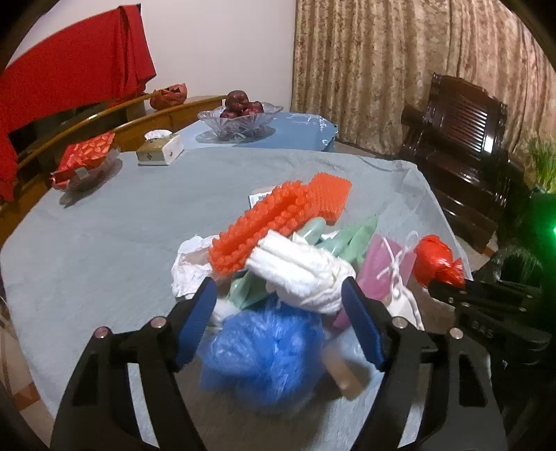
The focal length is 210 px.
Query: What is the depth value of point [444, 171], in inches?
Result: 35.6
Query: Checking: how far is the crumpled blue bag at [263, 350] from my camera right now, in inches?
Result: 5.3
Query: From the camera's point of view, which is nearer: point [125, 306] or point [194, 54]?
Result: point [125, 306]
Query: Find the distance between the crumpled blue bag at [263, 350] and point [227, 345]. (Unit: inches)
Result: 1.0
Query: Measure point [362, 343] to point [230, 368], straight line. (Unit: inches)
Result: 3.9
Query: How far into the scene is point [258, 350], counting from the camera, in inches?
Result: 5.2
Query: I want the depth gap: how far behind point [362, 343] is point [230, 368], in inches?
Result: 1.9
